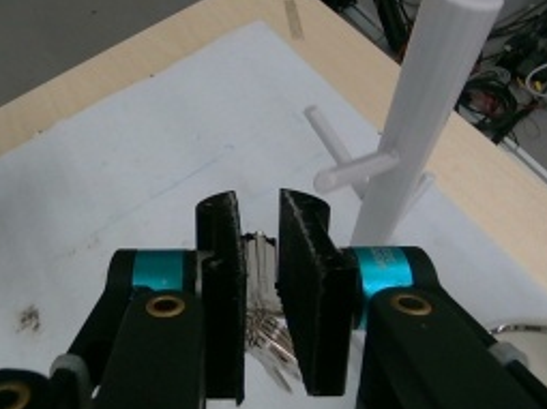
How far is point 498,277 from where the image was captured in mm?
365

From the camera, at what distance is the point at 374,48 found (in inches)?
20.11

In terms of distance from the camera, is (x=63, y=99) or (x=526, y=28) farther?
(x=526, y=28)

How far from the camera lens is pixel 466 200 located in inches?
16.35

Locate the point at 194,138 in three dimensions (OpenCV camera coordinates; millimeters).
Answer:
(-76, -63, 437)

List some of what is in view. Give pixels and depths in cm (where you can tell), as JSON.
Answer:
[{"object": "peg", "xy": [350, 170], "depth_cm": 16.1}, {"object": "post", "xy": [425, 108], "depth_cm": 16.0}, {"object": "keys", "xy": [260, 332]}]

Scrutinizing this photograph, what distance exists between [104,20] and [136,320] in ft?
5.366

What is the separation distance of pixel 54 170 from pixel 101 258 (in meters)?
0.111

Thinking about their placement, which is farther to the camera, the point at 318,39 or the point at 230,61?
the point at 318,39

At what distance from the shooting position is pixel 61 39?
144.4 cm

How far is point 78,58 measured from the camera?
139.6 cm

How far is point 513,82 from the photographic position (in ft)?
4.325

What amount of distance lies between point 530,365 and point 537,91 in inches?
47.83

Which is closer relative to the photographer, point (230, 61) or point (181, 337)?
point (181, 337)

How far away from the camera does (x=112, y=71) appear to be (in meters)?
0.509

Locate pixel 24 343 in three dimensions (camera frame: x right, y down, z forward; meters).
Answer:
(-0.196, 0.110, 0.341)

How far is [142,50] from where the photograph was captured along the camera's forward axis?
1.724ft

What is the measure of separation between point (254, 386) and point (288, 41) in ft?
1.184
